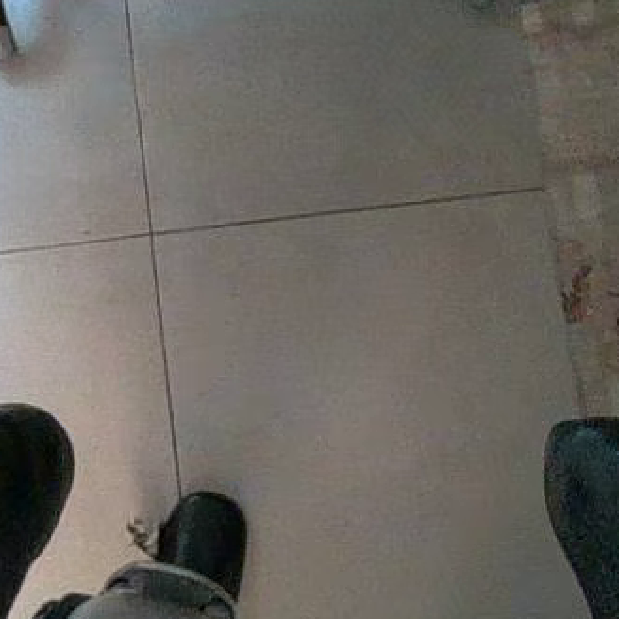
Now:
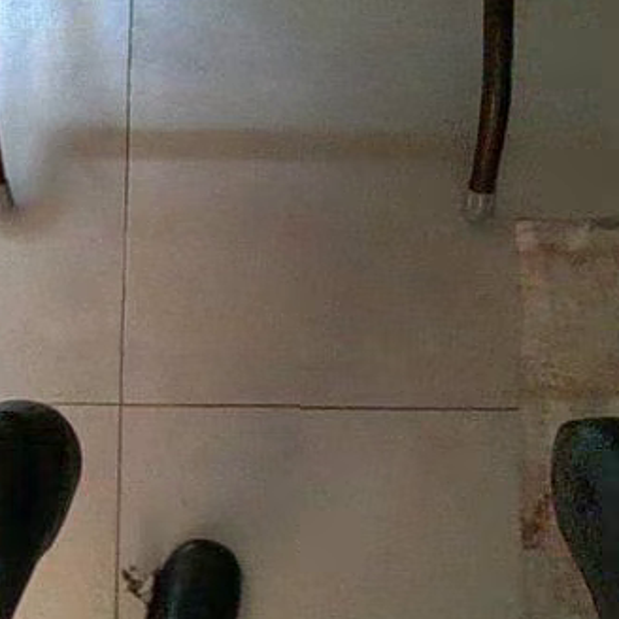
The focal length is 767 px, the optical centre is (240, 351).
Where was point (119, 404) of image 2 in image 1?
[150, 234]
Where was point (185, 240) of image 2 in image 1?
[193, 64]
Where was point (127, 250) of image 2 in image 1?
[136, 81]
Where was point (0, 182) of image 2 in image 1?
[2, 25]
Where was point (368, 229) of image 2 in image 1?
[373, 30]
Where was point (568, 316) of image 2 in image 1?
[583, 91]
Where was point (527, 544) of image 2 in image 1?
[569, 317]
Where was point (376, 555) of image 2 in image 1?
[423, 348]
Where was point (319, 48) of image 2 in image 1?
out of view
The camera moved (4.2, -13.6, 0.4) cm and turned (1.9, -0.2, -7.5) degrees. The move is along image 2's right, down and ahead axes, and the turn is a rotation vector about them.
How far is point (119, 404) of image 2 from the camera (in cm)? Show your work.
In image 1: (150, 234)
Lens distortion: small
Without the rotation = (150, 234) rotated by (-1.9, 0.2, 7.5) degrees = (167, 249)
Disparity in y = 249 - 404 = -155 px
Pixels from centre = 249 - 351 = -102 px
Depth = (focal length · move down - pixels from centre · move ahead) / disparity = (767 · (-13.6) - (-102) · 0.4) / (-155) = (-10431.2 - (-40.8)) / (-155) = -10390.4 / (-155) = 67.0 cm
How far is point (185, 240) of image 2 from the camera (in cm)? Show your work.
In image 1: (193, 64)
Lens distortion: small
Without the rotation = (193, 64) rotated by (-1.9, 0.2, 7.5) degrees = (232, 89)
Disparity in y = 89 - 240 = -151 px
Pixels from centre = 89 - 351 = -262 px
Depth = (focal length · move down - pixels from centre · move ahead) / disparity = (767 · (-13.6) - (-262) · 0.4) / (-151) = (-10431.2 - (-104.8)) / (-151) = -10326.4 / (-151) = 68.4 cm
